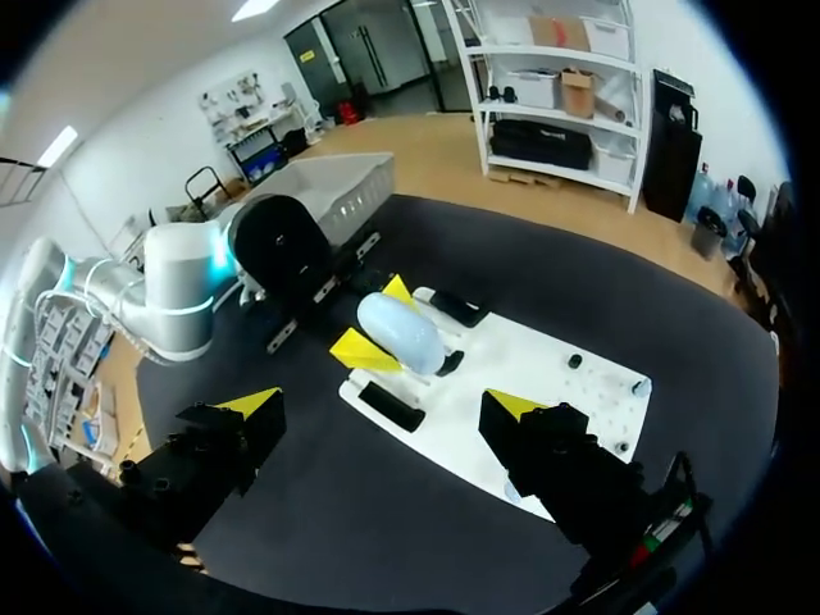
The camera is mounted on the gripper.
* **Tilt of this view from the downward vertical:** 38 deg
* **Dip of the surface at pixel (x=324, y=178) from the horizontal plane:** 73 deg
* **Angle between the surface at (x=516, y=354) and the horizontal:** 0 deg
